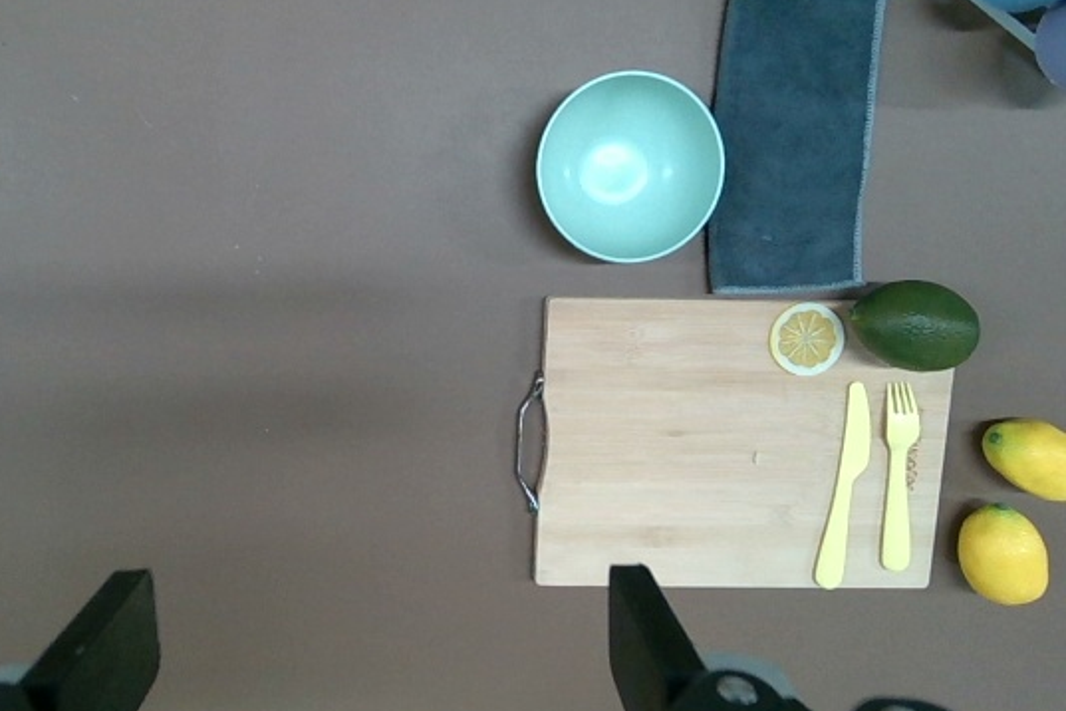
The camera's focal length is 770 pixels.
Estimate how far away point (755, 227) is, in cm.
59.6
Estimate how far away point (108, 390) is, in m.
0.60
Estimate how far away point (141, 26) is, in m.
0.57
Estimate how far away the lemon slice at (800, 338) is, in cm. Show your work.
Real size ≈ 5.8 cm
Edges: (771, 338), (844, 338)
Size in the image = 844 - 771 = 73 px
Distance = focal length · real size / size in the image = 770 · 5.8 / 73 = 61.2 cm
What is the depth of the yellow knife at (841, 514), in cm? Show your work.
Real size ≈ 16.8 cm
Edges: (828, 588), (865, 389)
Size in the image = √((865 - 828)² + (588 - 389)²) = 202 px
Distance = focal length · real size / size in the image = 770 · 16.8 / 202 = 64.0 cm
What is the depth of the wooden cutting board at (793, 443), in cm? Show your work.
Real size ≈ 32.3 cm
Edges: (546, 440), (943, 446)
Size in the image = √((943 - 546)² + (446 - 440)²) = 397 px
Distance = focal length · real size / size in the image = 770 · 32.3 / 397 = 62.6 cm
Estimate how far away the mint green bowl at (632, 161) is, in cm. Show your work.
Real size ≈ 13.5 cm
Edges: (630, 70), (630, 261)
Size in the image = 261 - 70 = 191 px
Distance = focal length · real size / size in the image = 770 · 13.5 / 191 = 54.4 cm
